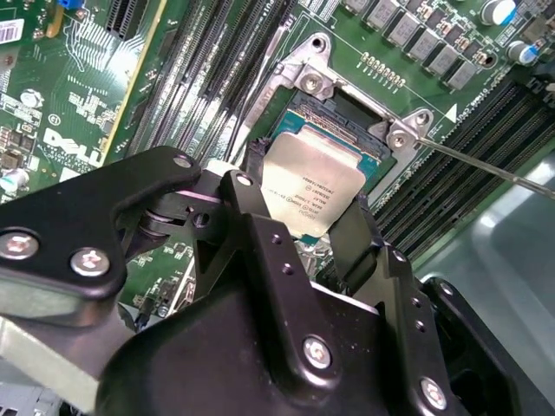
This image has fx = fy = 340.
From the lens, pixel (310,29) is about 13 cm away.
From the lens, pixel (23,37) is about 11 cm away.
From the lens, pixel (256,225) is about 9 cm away.
